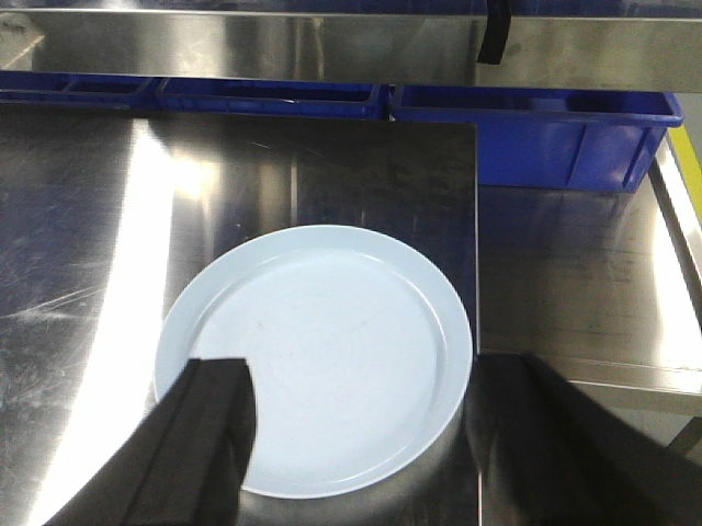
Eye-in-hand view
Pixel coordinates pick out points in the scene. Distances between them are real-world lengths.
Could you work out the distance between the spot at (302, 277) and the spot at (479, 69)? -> about 22.0 cm
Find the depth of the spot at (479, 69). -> about 43.6 cm
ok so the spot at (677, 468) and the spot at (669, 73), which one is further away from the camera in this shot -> the spot at (669, 73)
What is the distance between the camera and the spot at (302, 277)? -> about 37.3 cm
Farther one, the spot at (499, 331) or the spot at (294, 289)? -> the spot at (499, 331)
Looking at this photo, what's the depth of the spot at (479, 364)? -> about 10.6 cm
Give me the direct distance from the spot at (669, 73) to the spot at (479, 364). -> about 41.0 cm
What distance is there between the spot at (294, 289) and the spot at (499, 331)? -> about 55.1 cm
